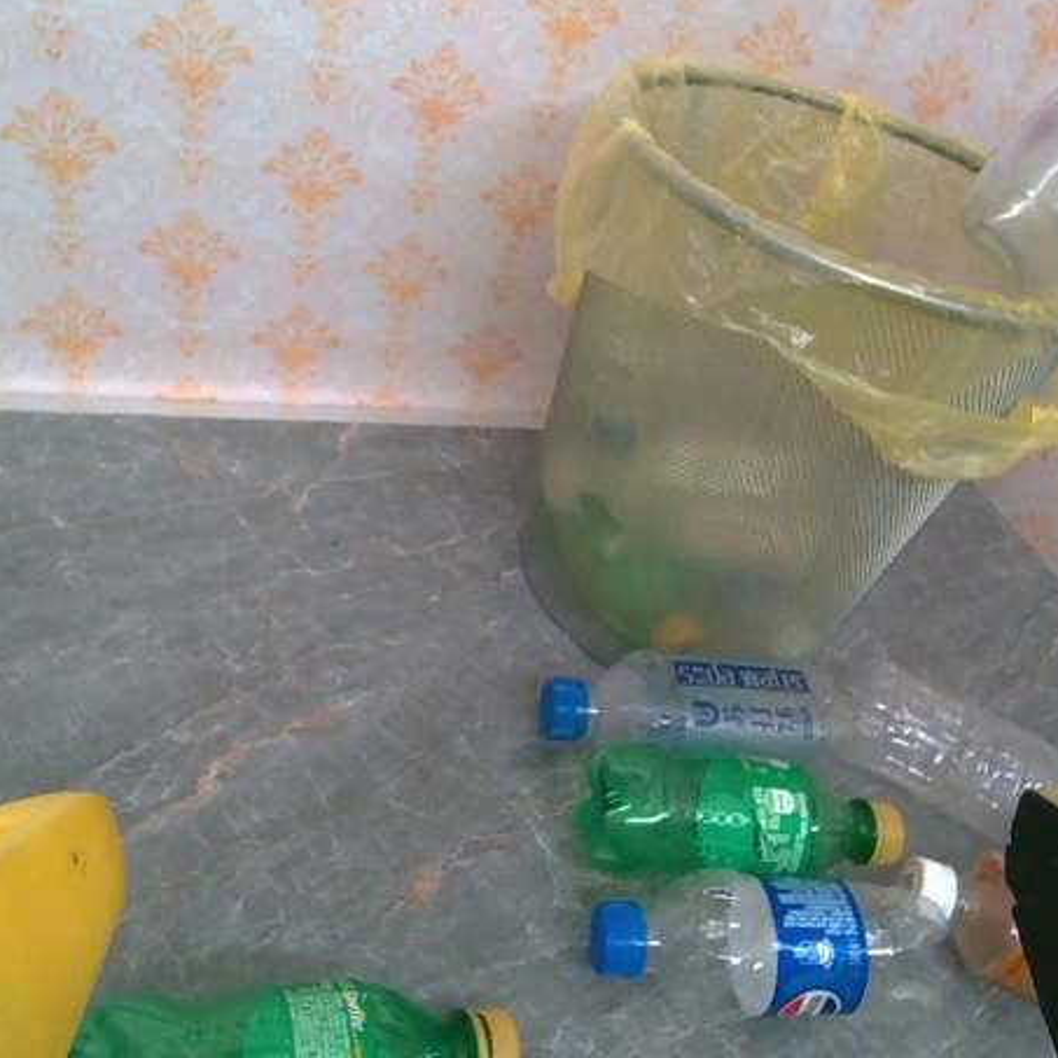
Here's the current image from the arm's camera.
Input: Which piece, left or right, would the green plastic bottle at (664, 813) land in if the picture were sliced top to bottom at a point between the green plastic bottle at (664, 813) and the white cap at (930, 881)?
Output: left
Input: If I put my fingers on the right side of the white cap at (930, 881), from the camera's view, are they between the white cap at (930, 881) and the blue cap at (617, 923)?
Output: no
